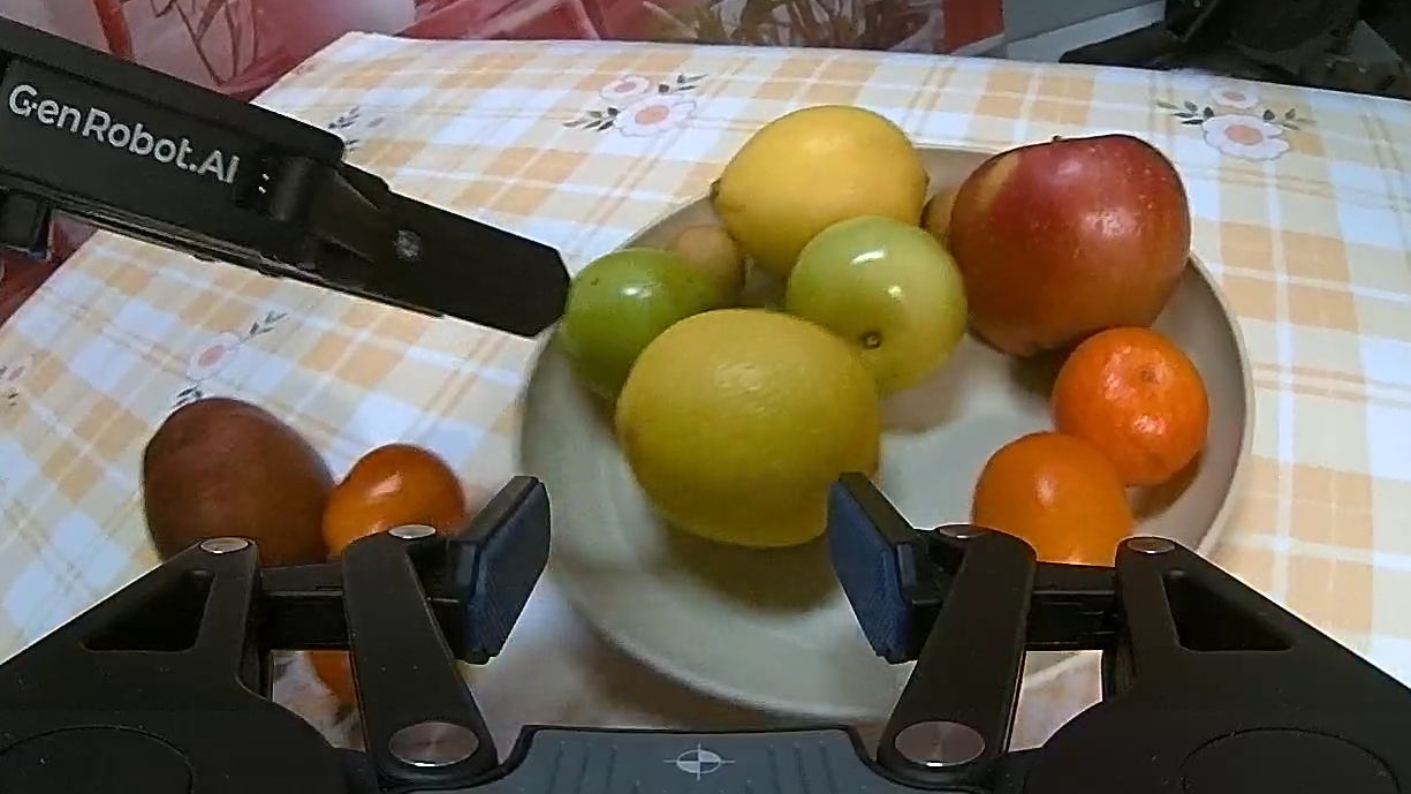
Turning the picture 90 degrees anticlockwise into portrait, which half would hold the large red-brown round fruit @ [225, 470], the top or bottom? bottom
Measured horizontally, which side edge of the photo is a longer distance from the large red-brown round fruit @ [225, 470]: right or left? right
